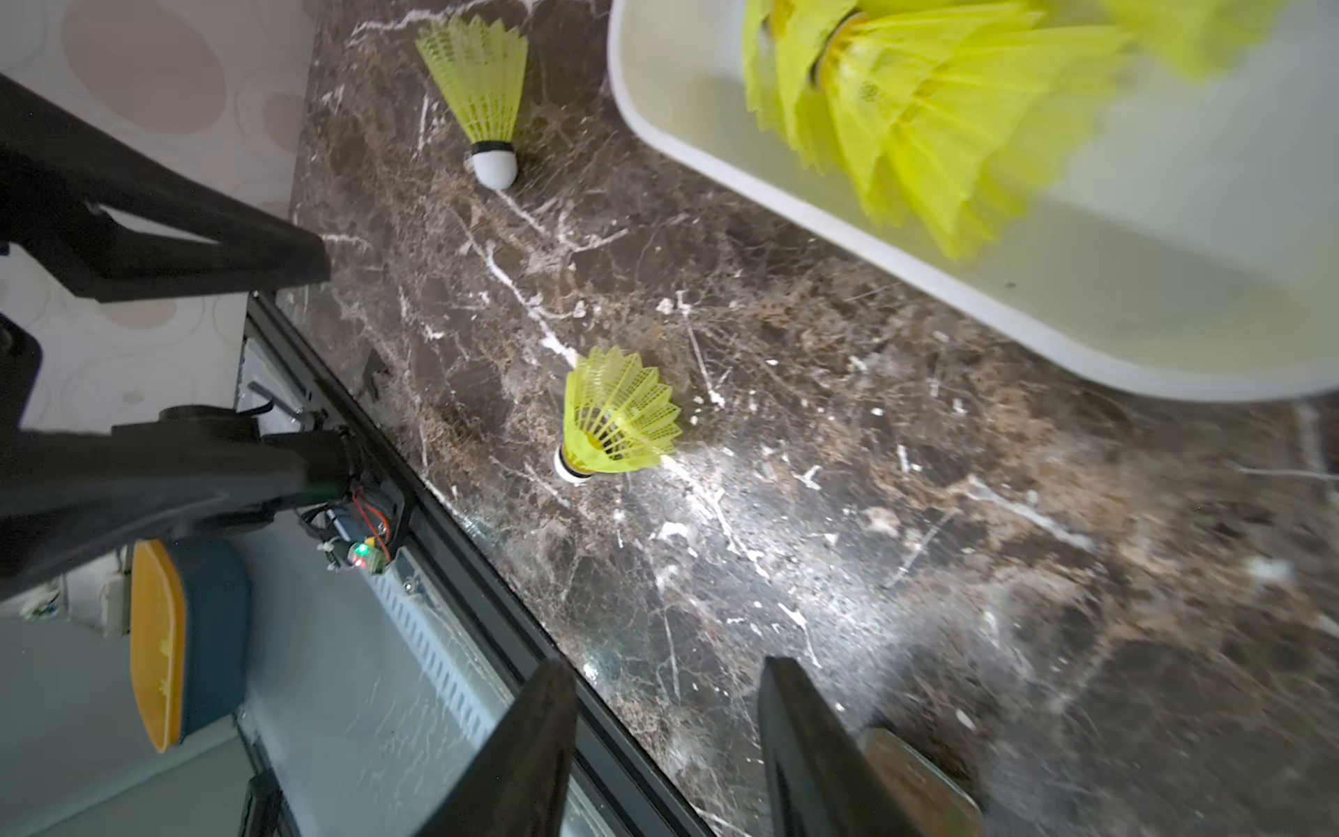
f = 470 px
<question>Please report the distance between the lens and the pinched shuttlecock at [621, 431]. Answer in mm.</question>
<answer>Approx. 248mm</answer>
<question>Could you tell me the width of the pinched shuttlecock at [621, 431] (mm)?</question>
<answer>Approx. 62mm</answer>
